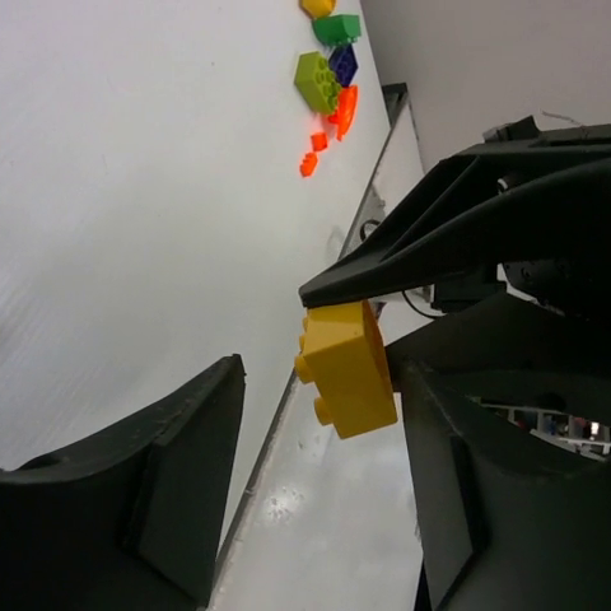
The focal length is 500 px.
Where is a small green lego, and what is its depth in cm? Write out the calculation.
Location: (316, 83)
Opposite edges: (301, 55), (333, 113)
Size in the image = √((333 − 301)² + (113 − 55)²) = 66 px
True size ≈ 5.7 cm
Distance = focal length × true size ÷ size in the image = 500 × 5.7 ÷ 66 = 43.2 cm
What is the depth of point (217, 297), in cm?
34.4
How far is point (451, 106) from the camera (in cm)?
71.8
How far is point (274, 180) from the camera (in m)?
0.411
